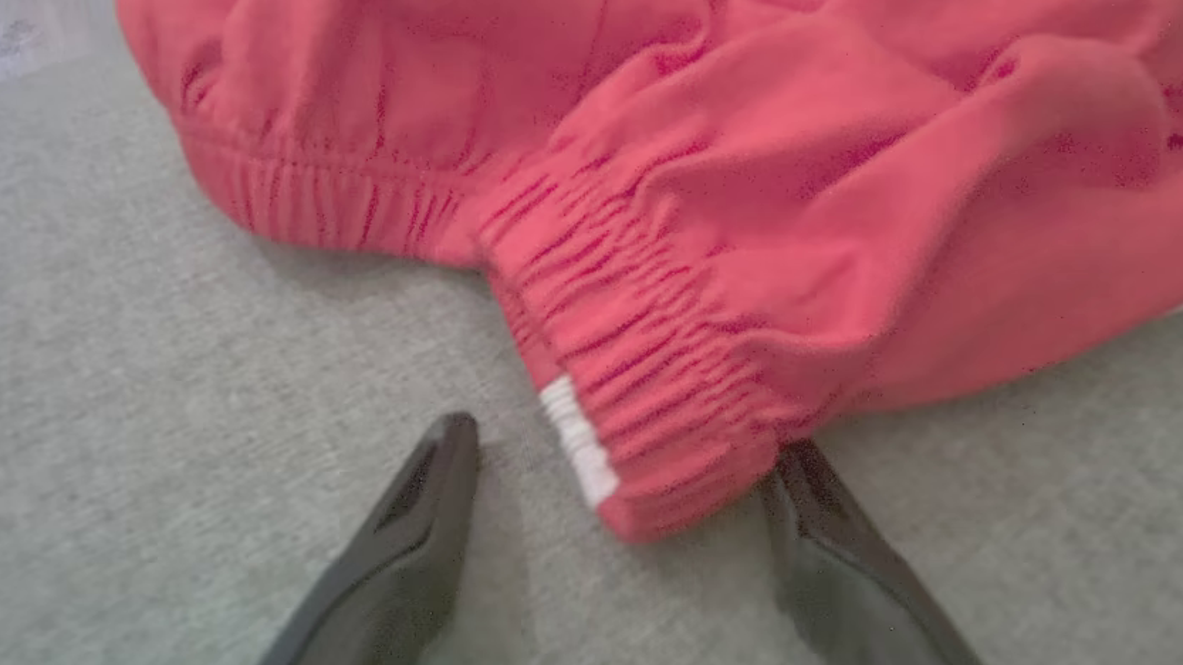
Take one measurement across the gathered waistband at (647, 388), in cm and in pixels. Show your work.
Actual size ≈ 5.7 cm
Endpoints: (533, 168), (711, 511)
Apparent size = sqrt((711 - 533)^2 + (511 - 168)^2) = 386 px
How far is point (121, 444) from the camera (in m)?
0.104
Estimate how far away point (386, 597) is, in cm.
7.3
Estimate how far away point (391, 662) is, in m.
0.072
